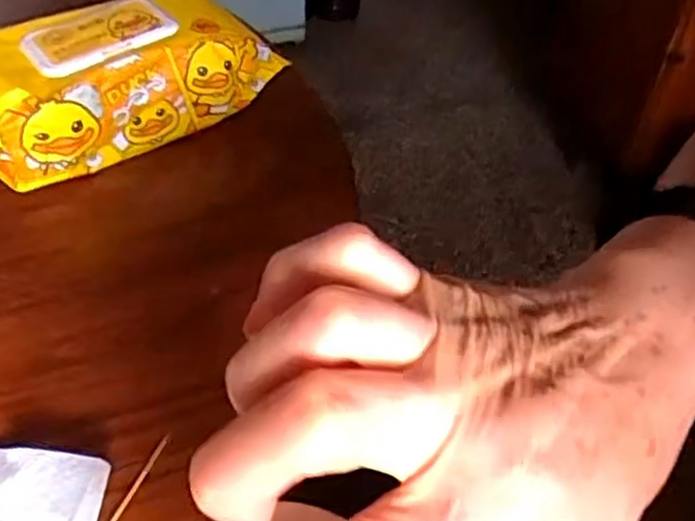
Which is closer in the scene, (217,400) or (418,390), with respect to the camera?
(418,390)

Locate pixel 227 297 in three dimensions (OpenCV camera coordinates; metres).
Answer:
(-0.069, 0.021, 0.428)

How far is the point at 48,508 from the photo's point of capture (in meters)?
0.334

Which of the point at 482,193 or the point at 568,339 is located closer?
the point at 568,339

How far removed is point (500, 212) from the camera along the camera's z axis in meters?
1.620

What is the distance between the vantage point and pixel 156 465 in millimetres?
358

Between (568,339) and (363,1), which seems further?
(363,1)

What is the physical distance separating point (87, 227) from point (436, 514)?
35.5cm

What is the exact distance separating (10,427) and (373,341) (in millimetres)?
264

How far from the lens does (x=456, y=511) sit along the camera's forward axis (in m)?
0.178

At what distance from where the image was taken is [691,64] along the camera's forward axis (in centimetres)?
131.8

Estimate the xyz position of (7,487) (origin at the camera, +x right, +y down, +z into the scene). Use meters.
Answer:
(-0.152, 0.102, 0.342)

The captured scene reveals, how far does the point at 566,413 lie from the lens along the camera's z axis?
0.193 m

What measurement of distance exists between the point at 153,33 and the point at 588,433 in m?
0.418

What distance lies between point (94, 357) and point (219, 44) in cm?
23.2

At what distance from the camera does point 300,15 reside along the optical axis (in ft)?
7.842

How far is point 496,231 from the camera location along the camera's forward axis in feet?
5.369

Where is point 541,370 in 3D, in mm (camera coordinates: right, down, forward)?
(54, 31, 200)

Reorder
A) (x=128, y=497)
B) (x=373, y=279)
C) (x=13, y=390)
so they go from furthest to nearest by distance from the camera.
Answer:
(x=13, y=390)
(x=128, y=497)
(x=373, y=279)

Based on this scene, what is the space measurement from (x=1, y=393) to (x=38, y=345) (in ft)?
0.105

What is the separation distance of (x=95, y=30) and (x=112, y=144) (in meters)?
0.081

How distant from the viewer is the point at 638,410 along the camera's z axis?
205 mm

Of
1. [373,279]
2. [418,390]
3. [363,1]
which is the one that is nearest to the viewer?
[418,390]
